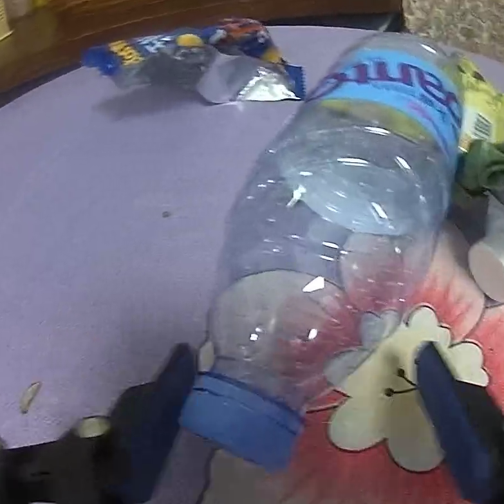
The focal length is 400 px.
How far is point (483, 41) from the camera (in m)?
0.64
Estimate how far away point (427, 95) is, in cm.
13.4
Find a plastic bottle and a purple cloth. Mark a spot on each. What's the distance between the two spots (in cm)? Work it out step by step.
Plastic bottle: at (340, 208), depth ≈ 9.9 cm
Purple cloth: at (50, 255), depth ≈ 15.8 cm
Difference in the image plane ≈ 12.9 cm
Depth difference = 15.8 - 9.9 = 5.9 cm
Total distance = √(difference in the image plane² + depth difference²) = √(12.9² + 5.9²) = 14.2 cm
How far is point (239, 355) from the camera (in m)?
0.09
